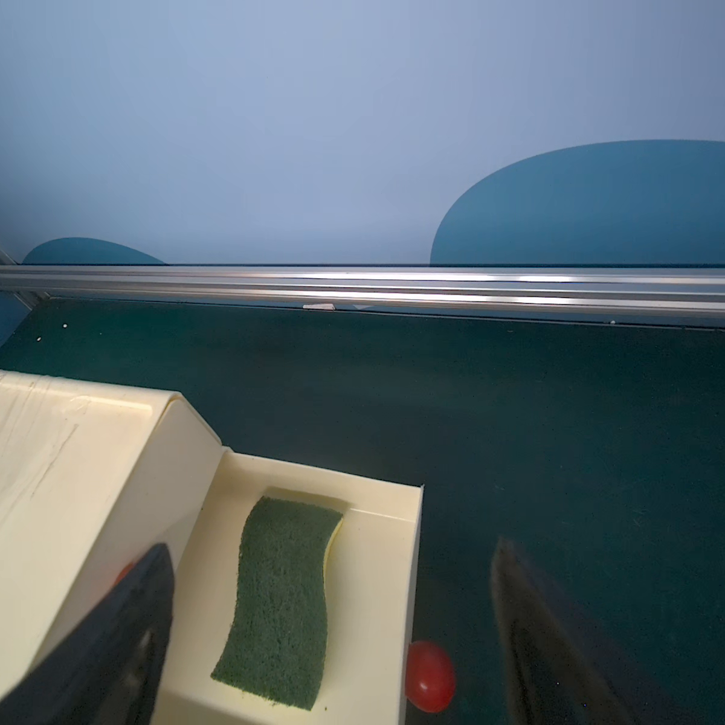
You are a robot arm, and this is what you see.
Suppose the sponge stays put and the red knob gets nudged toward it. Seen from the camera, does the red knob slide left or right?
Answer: left
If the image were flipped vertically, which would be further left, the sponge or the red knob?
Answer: the sponge
